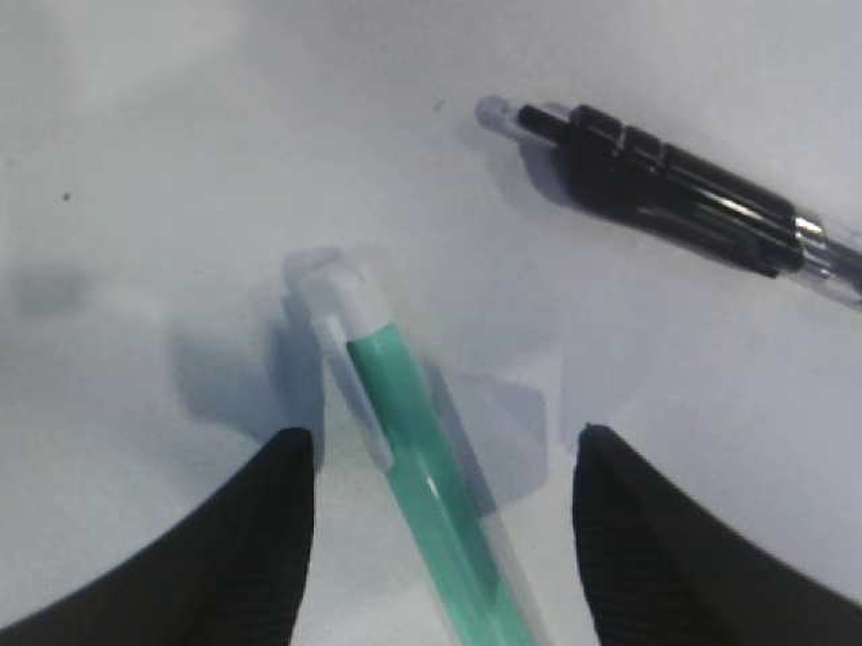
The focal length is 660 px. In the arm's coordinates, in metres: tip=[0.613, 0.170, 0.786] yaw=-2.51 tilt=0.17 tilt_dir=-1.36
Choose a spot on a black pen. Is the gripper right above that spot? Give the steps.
Black pen: pixel (633, 178)
Spot straight below the gripper: (444, 475)
Error right in the picture ~ 0.032 m
Error up in the picture ~ 0.054 m
Picture right, in the arm's axes = (cos(yaw), sin(yaw)) = (cos(-2.51), sin(-2.51)) = (-0.807, -0.590)
Picture up, in the arm's axes = (-sin(yaw), cos(yaw)) = (0.590, -0.807)
Move = error right * picture right + error up * picture up = 0.032 * (-0.807, -0.590) + 0.054 * (0.590, -0.807) = (0.006, -0.062) m
New position = tip + move = (0.613, 0.170) + (0.006, -0.062) = (0.619, 0.108) m
Length of the move = sqrt(0.006**2 + (-0.062)**2) = 0.062 m
Lined up (within 0.02 m)? 0.062 >= 0.02, so no
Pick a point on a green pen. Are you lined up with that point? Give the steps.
Green pen: pixel (357, 330)
Spot straight below the gripper: (444, 475)
Error right in the picture ~ -0.016 m
Error up in the picture ~ 0.028 m
Picture right, in the arm's axes = (cos(yaw), sin(yaw)) = (cos(-2.51), sin(-2.51)) = (-0.807, -0.590)
Picture up, in the arm's axes = (-sin(yaw), cos(yaw)) = (0.590, -0.807)
Move = error right * picture right + error up * picture up = -0.016 * (-0.807, -0.590) + 0.028 * (0.590, -0.807) = (0.029, -0.013) m
New position = tip + move = (0.613, 0.170) + (0.029, -0.013) = (0.642, 0.157) m
Length of the move = sqrt(0.029**2 + (-0.013)**2) = 0.032 m
Lined up (within 0.02 m)? 0.032 >= 0.02, so no
